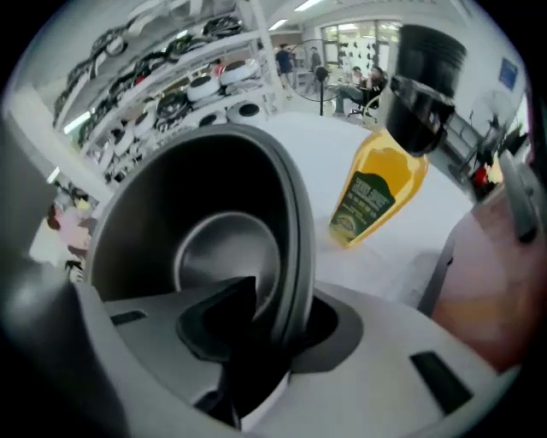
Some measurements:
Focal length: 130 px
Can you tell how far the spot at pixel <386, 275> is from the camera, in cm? It's roughly 16.6 centimeters from the lens.
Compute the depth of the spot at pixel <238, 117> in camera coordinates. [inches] About 36.9 inches.
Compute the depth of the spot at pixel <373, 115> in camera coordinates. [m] Looks like 2.084 meters.
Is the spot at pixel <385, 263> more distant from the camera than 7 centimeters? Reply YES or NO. YES
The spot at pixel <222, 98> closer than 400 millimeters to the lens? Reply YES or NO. NO
